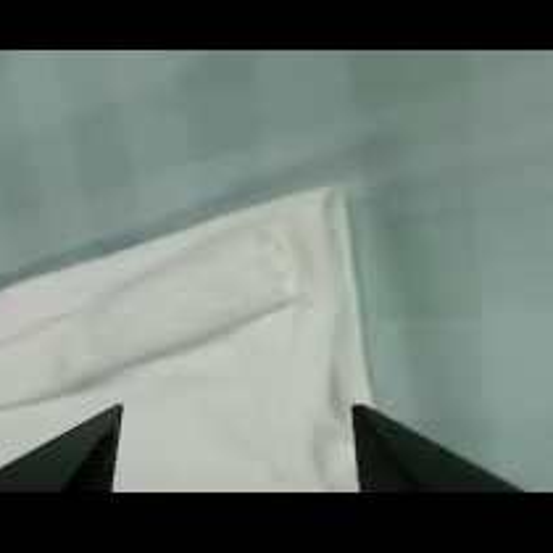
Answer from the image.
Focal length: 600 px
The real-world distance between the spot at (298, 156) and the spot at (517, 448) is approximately 132 millimeters.
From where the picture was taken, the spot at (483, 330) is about 213 millimeters away.
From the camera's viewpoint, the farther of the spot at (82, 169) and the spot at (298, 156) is the spot at (82, 169).
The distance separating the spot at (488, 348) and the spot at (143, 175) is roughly 168 millimeters.
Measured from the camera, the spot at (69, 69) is 288 millimeters away.
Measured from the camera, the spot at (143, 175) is 281 millimeters away.
